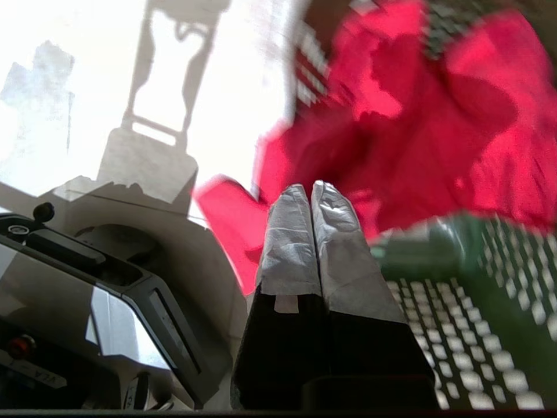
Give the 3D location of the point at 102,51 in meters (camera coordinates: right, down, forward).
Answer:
(-0.310, -0.279, 0.658)

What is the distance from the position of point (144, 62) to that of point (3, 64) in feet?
0.934

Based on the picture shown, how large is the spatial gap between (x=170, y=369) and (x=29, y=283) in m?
0.199

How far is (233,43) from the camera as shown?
618 mm

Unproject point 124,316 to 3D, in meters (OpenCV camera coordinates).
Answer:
(-0.178, 0.125, 0.433)

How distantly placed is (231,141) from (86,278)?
1.056 ft

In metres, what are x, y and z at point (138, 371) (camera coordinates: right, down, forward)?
(-0.167, 0.194, 0.446)

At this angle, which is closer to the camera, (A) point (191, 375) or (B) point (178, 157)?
(A) point (191, 375)

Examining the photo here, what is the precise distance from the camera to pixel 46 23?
0.666m

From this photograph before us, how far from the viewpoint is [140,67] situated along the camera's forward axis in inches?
25.65

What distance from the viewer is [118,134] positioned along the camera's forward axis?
2.228ft

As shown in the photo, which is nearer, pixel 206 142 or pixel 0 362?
pixel 0 362

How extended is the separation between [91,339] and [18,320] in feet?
0.334

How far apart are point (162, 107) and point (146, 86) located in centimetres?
4.7

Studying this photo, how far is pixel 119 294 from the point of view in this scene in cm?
42.9

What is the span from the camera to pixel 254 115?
2.076 feet

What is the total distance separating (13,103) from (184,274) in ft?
1.504

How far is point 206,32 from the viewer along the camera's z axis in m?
0.623

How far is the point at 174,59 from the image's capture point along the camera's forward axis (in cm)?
63.9

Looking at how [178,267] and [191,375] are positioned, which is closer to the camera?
[191,375]

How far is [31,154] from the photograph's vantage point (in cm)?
71.4
